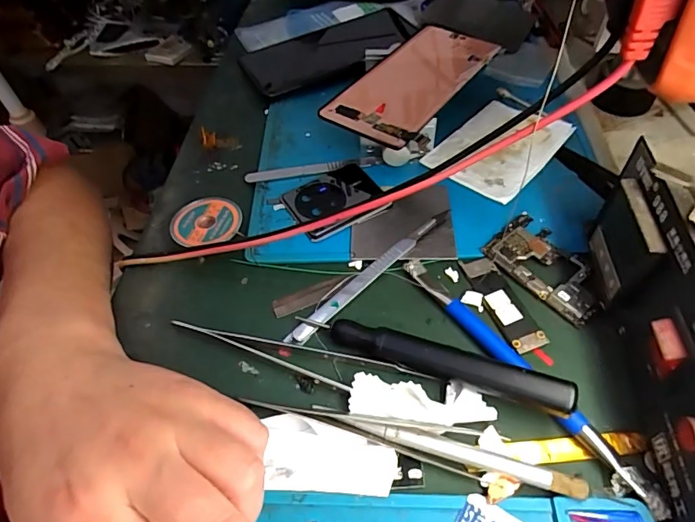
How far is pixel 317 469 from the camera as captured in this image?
0.219 meters

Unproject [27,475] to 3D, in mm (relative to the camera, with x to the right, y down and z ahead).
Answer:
(-120, 81, 179)

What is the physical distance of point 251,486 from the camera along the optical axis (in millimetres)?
180

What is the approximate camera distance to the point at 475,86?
0.365 metres

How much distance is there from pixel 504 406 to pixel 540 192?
166 millimetres

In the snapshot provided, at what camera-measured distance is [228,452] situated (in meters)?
0.187

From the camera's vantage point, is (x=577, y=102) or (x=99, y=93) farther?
(x=99, y=93)

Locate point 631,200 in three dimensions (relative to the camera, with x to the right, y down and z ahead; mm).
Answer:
(137, -29, 224)

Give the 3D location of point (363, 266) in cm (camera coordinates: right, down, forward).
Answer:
(1.0, 0.3, 29.5)

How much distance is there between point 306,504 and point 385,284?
126mm

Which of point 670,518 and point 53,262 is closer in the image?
point 670,518

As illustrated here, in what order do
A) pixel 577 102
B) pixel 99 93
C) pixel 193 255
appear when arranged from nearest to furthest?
pixel 577 102, pixel 193 255, pixel 99 93

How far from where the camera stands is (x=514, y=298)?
0.274 meters

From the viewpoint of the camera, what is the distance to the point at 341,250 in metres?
0.304

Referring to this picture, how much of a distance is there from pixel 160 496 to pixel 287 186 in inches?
8.80

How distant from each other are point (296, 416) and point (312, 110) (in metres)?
0.252

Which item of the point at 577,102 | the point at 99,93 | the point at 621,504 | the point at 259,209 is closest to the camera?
the point at 577,102

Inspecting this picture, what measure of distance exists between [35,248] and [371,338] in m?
0.207

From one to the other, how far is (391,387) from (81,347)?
0.151 m

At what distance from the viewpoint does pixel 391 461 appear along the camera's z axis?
0.717 feet

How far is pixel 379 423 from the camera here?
22.8 cm

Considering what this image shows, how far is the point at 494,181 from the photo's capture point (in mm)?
332

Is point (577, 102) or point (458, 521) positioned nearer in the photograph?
point (577, 102)
